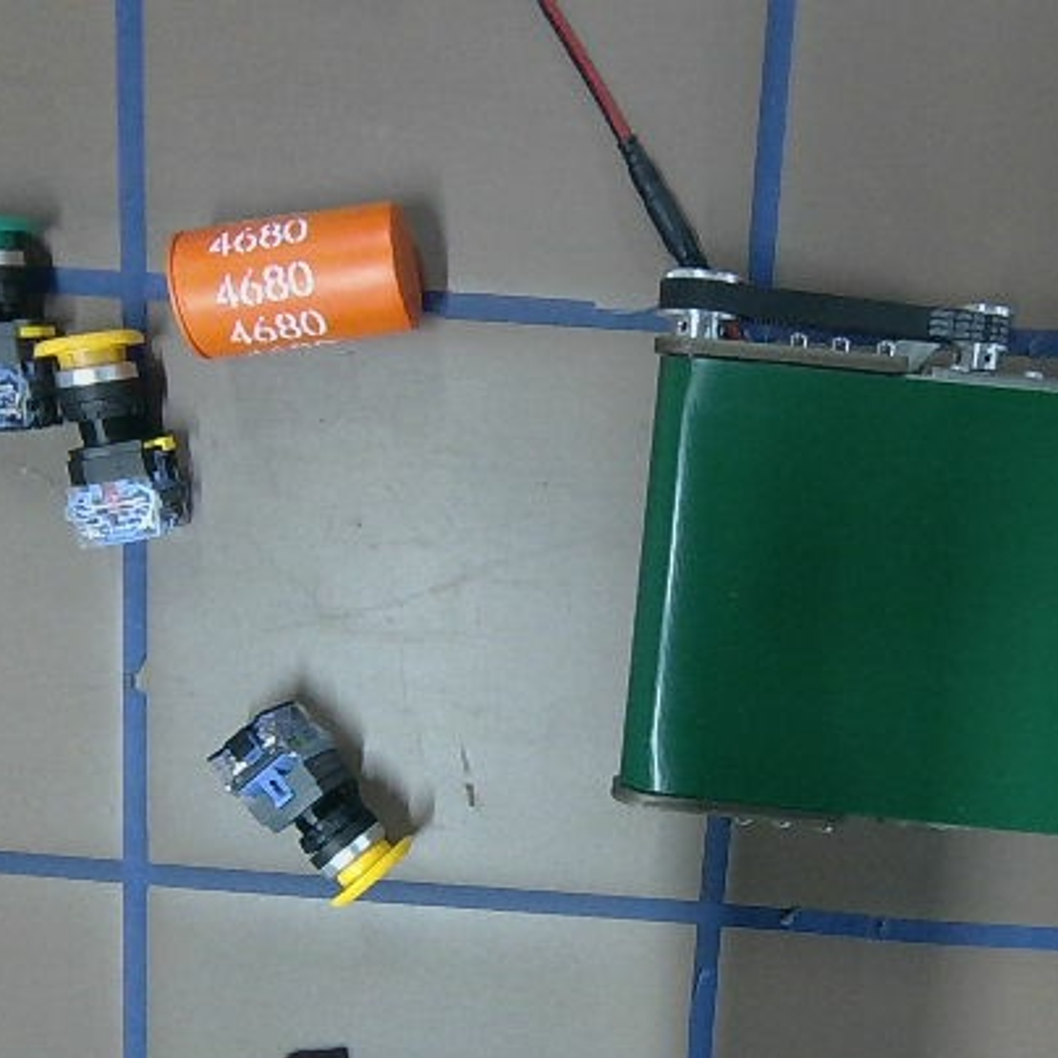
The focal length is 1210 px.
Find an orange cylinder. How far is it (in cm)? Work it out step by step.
Position in the image: (284, 281)
Endpoints: (170, 297), (416, 262)
Apparent size = √((416 - 170)² + (297 - 262)²) = 248 px
Real size ≈ 8.6 cm
Depth = focal length × real size / apparent size = 1210 × 8.6 / 248 = 42.0 cm
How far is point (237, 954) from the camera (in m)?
0.52
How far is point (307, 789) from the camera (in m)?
0.46
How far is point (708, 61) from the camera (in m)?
0.45
